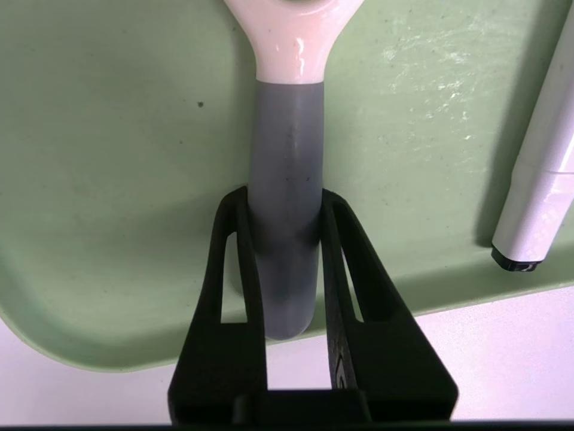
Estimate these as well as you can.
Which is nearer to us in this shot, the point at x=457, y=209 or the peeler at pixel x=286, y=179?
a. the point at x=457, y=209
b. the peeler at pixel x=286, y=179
b
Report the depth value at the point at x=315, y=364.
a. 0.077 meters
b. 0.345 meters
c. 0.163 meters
c
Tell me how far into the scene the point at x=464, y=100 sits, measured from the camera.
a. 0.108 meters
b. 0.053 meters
a
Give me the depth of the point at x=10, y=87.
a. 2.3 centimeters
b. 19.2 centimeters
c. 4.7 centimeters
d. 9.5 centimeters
d
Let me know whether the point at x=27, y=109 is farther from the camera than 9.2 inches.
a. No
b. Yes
a
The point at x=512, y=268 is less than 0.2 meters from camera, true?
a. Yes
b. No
a
